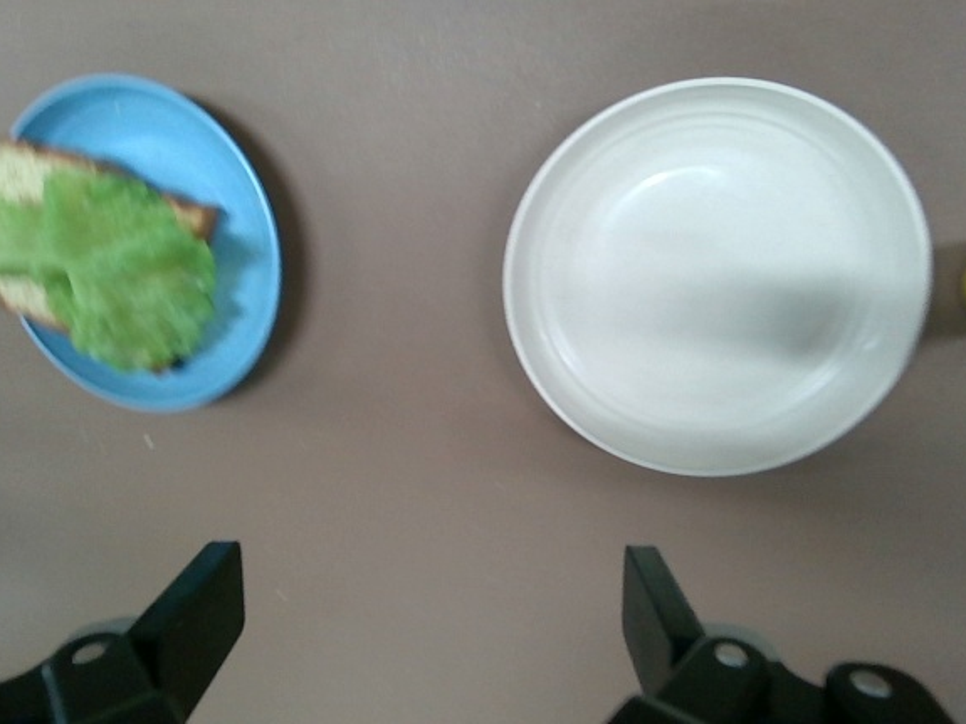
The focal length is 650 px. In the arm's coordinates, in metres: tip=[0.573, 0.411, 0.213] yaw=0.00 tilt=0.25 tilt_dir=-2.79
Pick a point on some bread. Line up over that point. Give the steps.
Bread: pixel (10, 170)
Going straight down, the gripper lands at: (544, 362)
Offset right in the image ~ -0.307 m
Offset up in the image ~ 0.107 m
Image right, in the arm's axes = (cos(yaw), sin(yaw)) = (cos(0.00), sin(0.00)) = (1.000, 0.000)
Image up, in the arm's axes = (-sin(yaw), cos(yaw)) = (0.000, 1.000)
Move = offset right * image right + offset up * image up = -0.307 * (1.000, 0.000) + 0.107 * (0.000, 1.000) = (-0.307, 0.107) m
New position = tip + move = (0.573, 0.411) + (-0.307, 0.107) = (0.266, 0.518) m
Length of the move = sqrt((-0.307)**2 + 0.107**2) = 0.325 m
Lined up before moving (within 0.02 m)? 0.325 >= 0.02, so no
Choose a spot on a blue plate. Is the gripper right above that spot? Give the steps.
Blue plate: pixel (126, 120)
Going straight down, the gripper lands at: (544, 362)
Offset right in the image ~ -0.251 m
Offset up in the image ~ 0.135 m
Image right, in the arm's axes = (cos(yaw), sin(yaw)) = (cos(0.00), sin(0.00)) = (1.000, 0.000)
Image up, in the arm's axes = (-sin(yaw), cos(yaw)) = (0.000, 1.000)
Move = offset right * image right + offset up * image up = -0.251 * (1.000, 0.000) + 0.135 * (0.000, 1.000) = (-0.251, 0.135) m
New position = tip + move = (0.573, 0.411) + (-0.251, 0.135) = (0.322, 0.546) m
Length of the move = sqrt((-0.251)**2 + 0.135**2) = 0.285 m
Lined up (within 0.02 m)? 0.285 >= 0.02, so no
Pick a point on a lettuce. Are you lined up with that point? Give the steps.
Lettuce: pixel (126, 274)
Going straight down, the gripper lands at: (544, 362)
Offset right in the image ~ -0.234 m
Offset up in the image ~ 0.047 m
Image right, in the arm's axes = (cos(yaw), sin(yaw)) = (cos(0.00), sin(0.00)) = (1.000, 0.000)
Image up, in the arm's axes = (-sin(yaw), cos(yaw)) = (0.000, 1.000)
Move = offset right * image right + offset up * image up = -0.234 * (1.000, 0.000) + 0.047 * (0.000, 1.000) = (-0.234, 0.047) m
New position = tip + move = (0.573, 0.411) + (-0.234, 0.047) = (0.339, 0.458) m
Length of the move = sqrt((-0.234)**2 + 0.047**2) = 0.239 m
Lined up (within 0.02 m)? 0.239 >= 0.02, so no
